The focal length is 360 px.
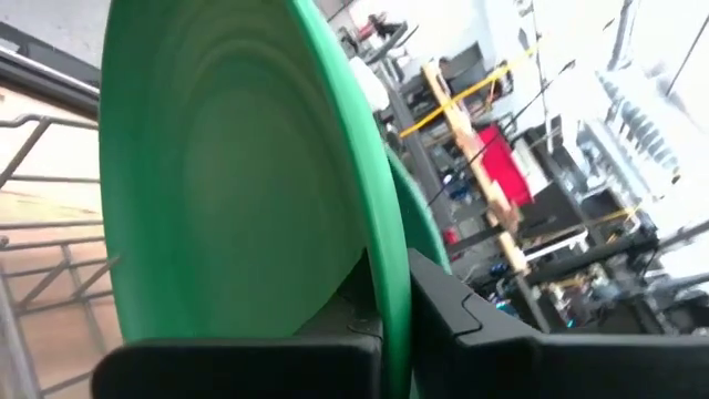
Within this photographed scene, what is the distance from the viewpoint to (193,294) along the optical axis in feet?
0.62

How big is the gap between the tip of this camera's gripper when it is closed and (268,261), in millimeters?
67

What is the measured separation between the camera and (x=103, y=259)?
0.29 metres

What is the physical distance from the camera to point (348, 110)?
7.4 cm

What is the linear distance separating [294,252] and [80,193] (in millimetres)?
266

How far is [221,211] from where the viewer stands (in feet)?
0.57

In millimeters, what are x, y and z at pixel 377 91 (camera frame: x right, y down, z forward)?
(146, -824, 2648)

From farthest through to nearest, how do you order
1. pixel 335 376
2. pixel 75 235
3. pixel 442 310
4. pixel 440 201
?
pixel 440 201 → pixel 75 235 → pixel 442 310 → pixel 335 376

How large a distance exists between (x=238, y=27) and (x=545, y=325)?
1.24 m

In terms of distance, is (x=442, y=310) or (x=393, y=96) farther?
(x=393, y=96)

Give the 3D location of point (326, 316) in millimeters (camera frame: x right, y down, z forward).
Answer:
(-6, 20, 64)

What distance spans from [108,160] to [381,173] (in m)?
0.19

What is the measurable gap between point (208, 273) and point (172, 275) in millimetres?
31

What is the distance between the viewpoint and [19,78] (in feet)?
0.98

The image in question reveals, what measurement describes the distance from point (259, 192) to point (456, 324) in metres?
0.11

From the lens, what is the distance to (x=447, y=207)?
2.35 m

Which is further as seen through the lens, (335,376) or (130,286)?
(130,286)

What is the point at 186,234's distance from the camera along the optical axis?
0.630ft

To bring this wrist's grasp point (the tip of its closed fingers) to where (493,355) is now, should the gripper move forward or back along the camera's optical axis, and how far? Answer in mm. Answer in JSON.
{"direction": "back", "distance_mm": 64}

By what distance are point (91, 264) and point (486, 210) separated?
225.9cm

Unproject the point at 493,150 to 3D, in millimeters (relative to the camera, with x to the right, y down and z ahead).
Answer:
(940, -366, 2474)

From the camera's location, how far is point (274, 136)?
0.14 m

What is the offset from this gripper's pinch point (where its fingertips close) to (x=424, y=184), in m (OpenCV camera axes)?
(0.451, -0.147, 2.350)

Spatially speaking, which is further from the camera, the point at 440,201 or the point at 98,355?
the point at 440,201

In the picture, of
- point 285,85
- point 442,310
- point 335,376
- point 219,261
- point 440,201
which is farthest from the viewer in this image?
point 440,201

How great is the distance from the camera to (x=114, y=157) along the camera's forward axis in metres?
0.20

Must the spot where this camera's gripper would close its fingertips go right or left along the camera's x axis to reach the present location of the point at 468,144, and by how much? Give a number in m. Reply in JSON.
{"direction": "right", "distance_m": 0.713}
